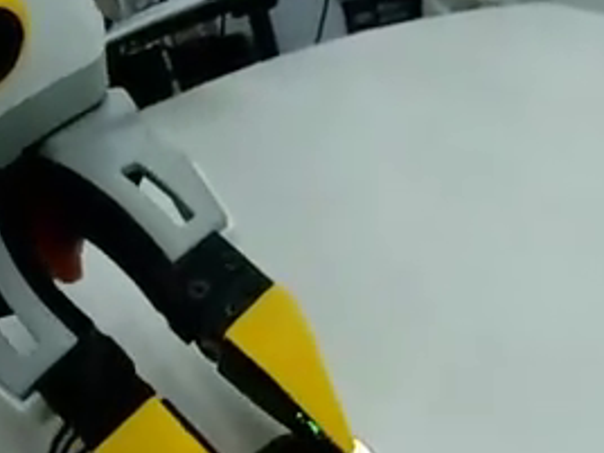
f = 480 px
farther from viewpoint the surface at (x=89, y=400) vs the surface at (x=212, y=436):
The surface at (x=212, y=436).
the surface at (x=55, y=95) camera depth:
11.0 cm.
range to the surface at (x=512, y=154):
29.4 cm.
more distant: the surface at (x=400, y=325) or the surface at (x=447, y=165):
The surface at (x=447, y=165).
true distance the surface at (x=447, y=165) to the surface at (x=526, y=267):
10.7 cm.
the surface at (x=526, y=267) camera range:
20.0 cm.
